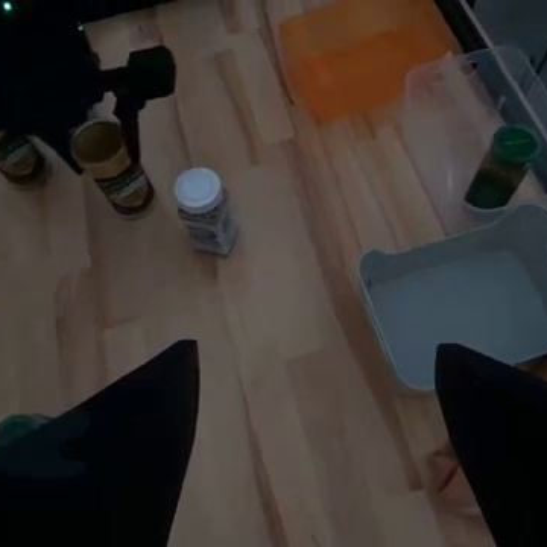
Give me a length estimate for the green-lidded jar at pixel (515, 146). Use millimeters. I'd guess 94 millimeters.
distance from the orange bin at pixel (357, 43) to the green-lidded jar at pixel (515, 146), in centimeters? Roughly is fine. I get 31 centimeters.
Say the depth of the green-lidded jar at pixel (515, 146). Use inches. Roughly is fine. Maybe 18 inches.
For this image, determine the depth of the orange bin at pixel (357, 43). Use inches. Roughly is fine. Depth: 27 inches.
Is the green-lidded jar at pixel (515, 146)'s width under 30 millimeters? Nope
